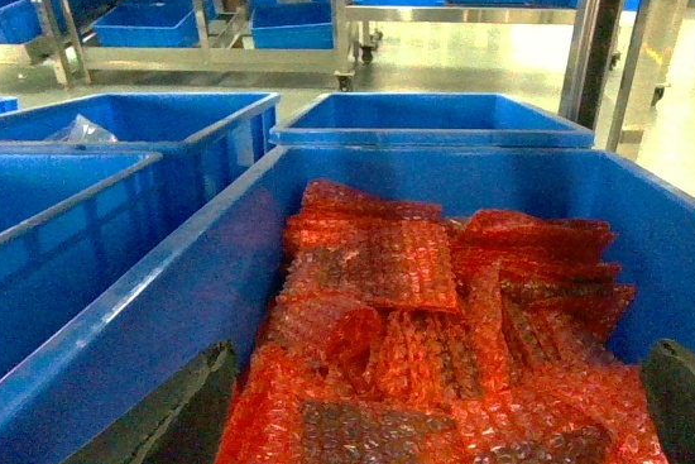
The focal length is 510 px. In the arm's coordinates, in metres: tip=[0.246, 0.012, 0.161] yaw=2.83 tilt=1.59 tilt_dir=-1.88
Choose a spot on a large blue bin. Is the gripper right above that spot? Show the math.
Large blue bin: pixel (690, 248)
Spot straight below the gripper: below the picture
Error right in the picture ≈ 0.197 m
Error up in the picture ≈ 0.230 m
Picture right, in the arm's axes = (cos(yaw), sin(yaw)) = (cos(2.83), sin(2.83)) = (-0.952, 0.307)
Picture up, in the arm's axes = (-sin(yaw), cos(yaw)) = (-0.307, -0.952)
Move = error right × picture right + error up × picture up = 0.197 × (-0.952, 0.307) + 0.230 × (-0.307, -0.952) = (-0.258, -0.158) m
New position = tip + move = (0.246, 0.012) + (-0.258, -0.158) = (-0.012, -0.146) m
Distance to move = √((-0.258)² + (-0.158)²) = 0.303 m
Lined up (within 0.02 m)? 0.303 ≥ 0.02, so no
